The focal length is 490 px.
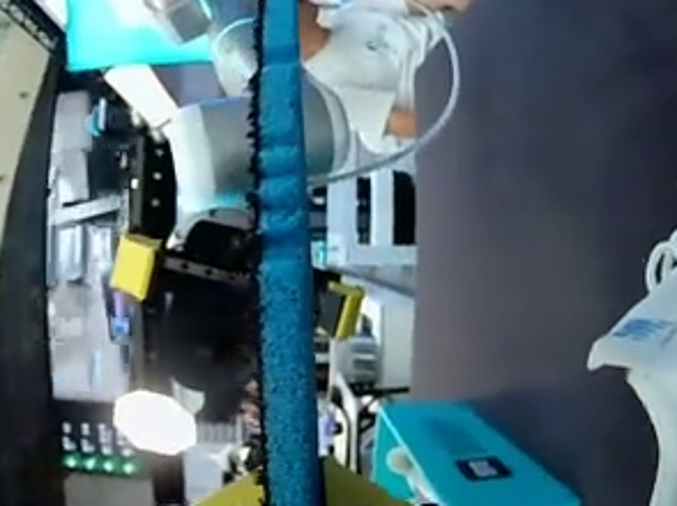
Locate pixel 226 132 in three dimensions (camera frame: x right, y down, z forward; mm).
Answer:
(-95, -104, 402)

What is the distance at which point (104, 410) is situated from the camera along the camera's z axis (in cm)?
568.7

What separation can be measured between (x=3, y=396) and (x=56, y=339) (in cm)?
108.2

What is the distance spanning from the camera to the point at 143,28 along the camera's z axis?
1442mm

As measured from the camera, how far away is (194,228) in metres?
0.304

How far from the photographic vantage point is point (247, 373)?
1.017ft

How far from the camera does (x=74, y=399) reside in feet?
18.253

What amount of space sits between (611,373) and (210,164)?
0.398 metres

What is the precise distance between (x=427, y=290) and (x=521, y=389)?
1.341 ft

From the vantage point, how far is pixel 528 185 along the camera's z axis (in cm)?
55.1

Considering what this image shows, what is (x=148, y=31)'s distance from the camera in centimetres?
144.9

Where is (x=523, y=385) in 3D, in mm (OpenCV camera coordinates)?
(226, 157, 544)

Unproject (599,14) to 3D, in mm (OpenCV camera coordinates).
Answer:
(254, -230, 380)

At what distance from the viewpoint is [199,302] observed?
0.298 metres

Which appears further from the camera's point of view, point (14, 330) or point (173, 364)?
point (14, 330)

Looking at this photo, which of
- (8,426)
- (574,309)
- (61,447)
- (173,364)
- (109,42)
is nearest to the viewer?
(173,364)

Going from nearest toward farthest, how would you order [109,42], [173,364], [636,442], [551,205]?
[173,364], [636,442], [551,205], [109,42]

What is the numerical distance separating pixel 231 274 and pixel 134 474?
22.458 feet

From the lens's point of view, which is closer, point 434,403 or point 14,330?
point 434,403

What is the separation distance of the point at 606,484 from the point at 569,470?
0.066 m

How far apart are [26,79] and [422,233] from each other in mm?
6172

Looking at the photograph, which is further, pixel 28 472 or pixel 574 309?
pixel 28 472

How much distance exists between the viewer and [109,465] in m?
5.738
